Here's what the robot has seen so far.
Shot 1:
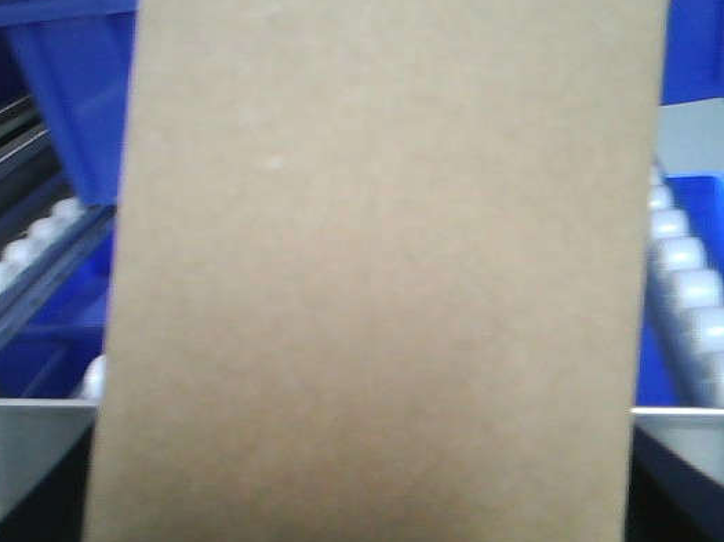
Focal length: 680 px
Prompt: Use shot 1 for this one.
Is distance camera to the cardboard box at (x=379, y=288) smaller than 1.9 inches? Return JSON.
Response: {"value": false}

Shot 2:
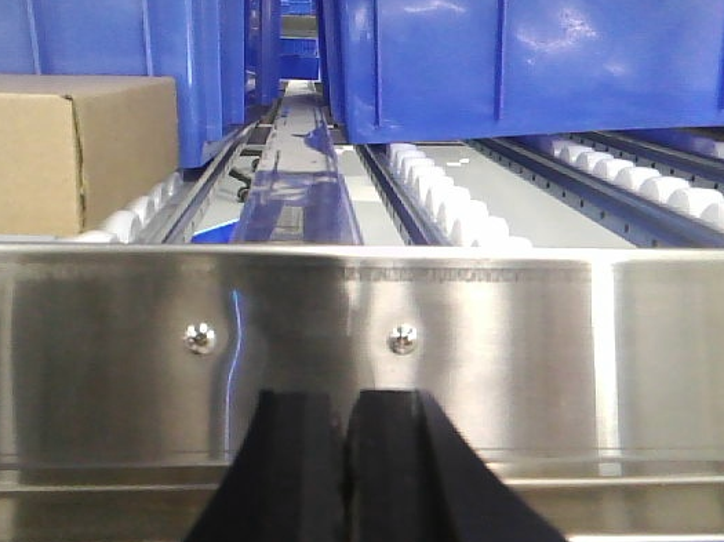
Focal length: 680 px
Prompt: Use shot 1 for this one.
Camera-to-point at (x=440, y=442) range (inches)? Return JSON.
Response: {"value_in": 3.1}

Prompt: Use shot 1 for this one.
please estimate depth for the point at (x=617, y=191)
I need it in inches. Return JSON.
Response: {"value_in": 3.1}

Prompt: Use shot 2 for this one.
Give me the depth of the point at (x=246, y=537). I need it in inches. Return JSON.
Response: {"value_in": 2.9}

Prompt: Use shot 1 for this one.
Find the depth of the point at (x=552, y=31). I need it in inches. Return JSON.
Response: {"value_in": 3.1}

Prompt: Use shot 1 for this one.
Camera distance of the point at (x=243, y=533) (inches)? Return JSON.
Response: {"value_in": 3.1}

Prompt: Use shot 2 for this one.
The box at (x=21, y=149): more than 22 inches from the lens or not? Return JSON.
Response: {"value": false}

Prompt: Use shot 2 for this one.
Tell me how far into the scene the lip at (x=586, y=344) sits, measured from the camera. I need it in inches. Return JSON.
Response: {"value_in": 7.9}

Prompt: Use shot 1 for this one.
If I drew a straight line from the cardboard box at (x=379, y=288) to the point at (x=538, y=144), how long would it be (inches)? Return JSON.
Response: {"value_in": 1.0}

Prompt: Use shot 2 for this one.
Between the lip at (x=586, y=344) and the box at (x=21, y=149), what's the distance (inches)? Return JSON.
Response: {"value_in": 8.3}

